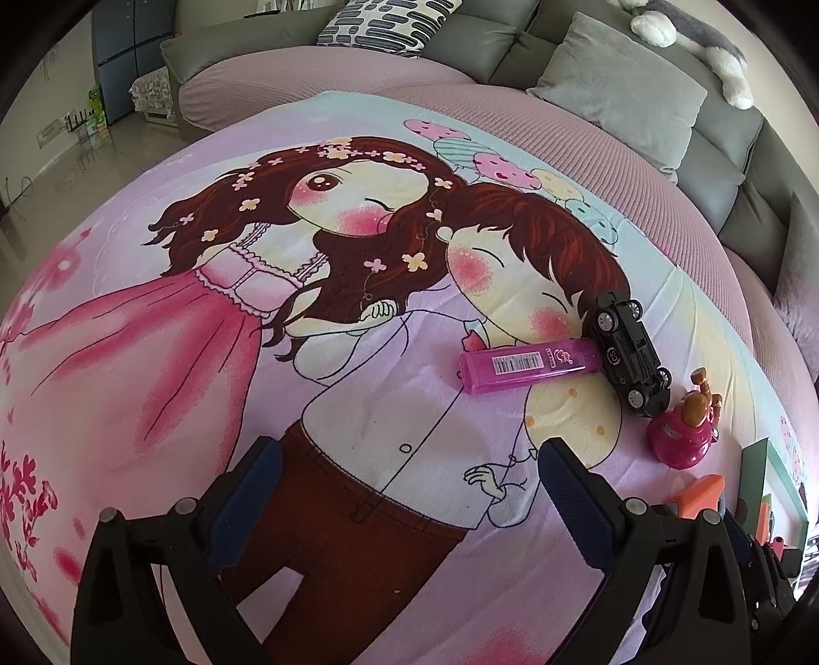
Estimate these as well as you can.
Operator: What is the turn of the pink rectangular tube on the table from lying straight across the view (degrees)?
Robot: 10 degrees
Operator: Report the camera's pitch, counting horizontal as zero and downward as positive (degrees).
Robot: 58 degrees
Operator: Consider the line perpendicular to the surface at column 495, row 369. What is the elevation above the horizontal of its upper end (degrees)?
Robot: 83 degrees
